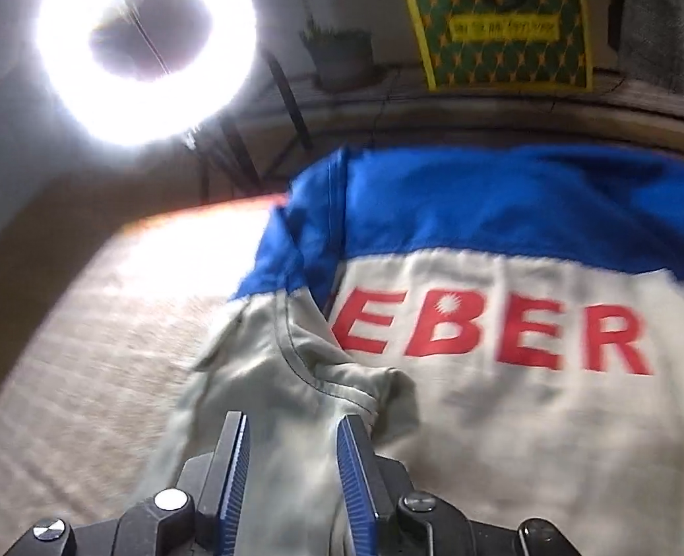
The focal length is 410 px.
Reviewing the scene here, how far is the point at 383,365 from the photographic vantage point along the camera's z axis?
0.743 feet

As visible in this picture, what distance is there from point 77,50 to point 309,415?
1.633 feet

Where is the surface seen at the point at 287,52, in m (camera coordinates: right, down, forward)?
(-0.118, -0.574, 0.909)

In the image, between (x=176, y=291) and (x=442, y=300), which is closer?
(x=442, y=300)

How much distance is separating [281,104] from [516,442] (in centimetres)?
100.8

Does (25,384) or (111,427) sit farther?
(25,384)

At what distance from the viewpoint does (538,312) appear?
224mm

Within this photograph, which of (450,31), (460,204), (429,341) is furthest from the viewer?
(450,31)

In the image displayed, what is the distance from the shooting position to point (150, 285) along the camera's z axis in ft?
1.247

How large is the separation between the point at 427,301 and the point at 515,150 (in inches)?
6.21

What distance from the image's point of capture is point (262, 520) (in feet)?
0.577

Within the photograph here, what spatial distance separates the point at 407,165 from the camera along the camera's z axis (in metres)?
0.333

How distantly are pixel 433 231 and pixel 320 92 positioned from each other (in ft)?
2.471

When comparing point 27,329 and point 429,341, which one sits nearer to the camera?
point 429,341

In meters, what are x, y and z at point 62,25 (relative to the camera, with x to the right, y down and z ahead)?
(-0.322, -0.323, 0.335)

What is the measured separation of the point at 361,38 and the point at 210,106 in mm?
486

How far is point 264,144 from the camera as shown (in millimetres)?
1199

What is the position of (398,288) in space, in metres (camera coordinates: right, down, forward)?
(0.038, 0.007, 0.271)

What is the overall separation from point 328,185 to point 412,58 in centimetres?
67.7

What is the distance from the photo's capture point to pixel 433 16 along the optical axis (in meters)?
0.629

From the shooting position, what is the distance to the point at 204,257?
0.377 meters

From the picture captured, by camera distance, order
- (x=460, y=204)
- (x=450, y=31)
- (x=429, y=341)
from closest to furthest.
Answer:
(x=429, y=341) < (x=460, y=204) < (x=450, y=31)

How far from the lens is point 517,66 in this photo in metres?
0.641
